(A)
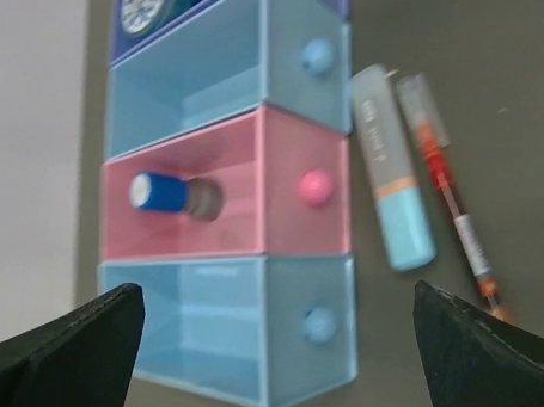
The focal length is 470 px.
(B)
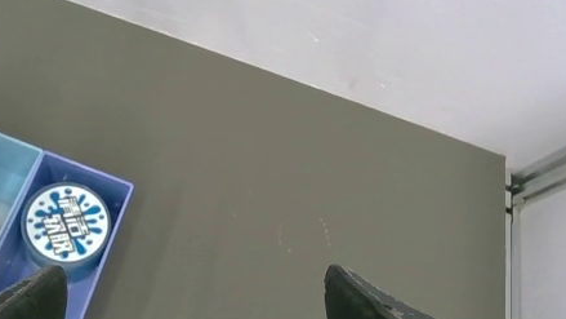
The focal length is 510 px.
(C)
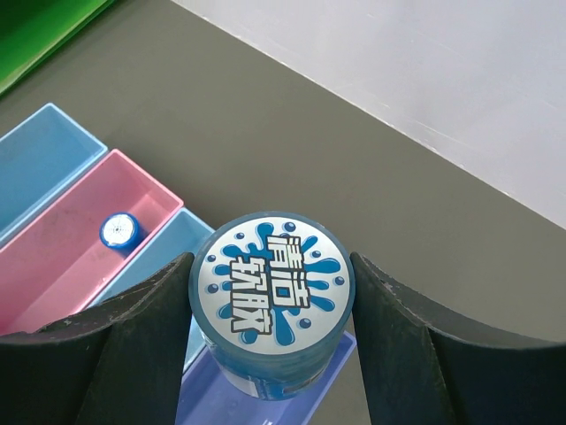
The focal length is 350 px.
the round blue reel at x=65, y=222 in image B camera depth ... 370 mm.
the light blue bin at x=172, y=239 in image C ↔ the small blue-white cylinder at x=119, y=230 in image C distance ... 37 mm.
